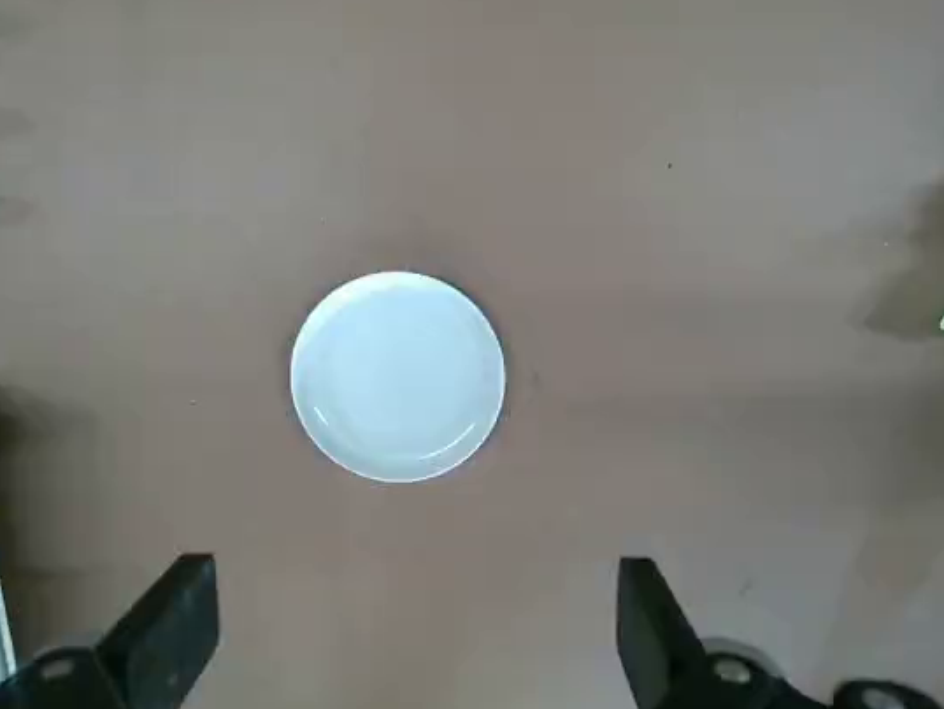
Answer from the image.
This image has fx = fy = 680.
> Hey, is the plate at column 397, row 362 within 0.2 m of your fingertips right now?
a. Yes
b. No
b.
